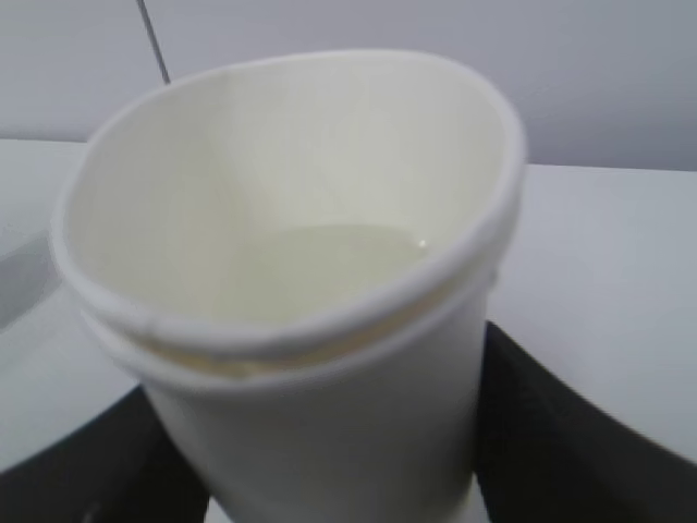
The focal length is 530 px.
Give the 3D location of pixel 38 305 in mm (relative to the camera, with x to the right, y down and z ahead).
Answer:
(-169, 35, 292)

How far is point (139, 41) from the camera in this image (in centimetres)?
41.4

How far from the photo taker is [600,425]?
0.246ft

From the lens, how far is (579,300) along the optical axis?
0.22m

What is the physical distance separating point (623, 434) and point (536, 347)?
13.9 cm

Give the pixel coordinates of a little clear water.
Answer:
(328, 256)

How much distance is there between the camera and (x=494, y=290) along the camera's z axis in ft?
0.78

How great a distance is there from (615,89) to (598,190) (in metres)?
0.07

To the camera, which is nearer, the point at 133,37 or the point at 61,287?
the point at 61,287

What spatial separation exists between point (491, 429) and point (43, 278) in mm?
300

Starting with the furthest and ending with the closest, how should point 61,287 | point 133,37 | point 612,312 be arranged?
point 133,37 → point 61,287 → point 612,312

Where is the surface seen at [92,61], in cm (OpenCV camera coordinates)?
(-21.3, -14.8, 44.4)

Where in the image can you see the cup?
(295,328)

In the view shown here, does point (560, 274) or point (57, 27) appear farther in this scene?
point (57, 27)

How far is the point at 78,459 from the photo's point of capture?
69 mm

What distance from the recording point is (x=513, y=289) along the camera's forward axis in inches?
9.26

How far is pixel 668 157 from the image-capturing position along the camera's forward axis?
0.32m

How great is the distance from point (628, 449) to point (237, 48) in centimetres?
37.6

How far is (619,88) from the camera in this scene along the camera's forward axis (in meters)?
0.31
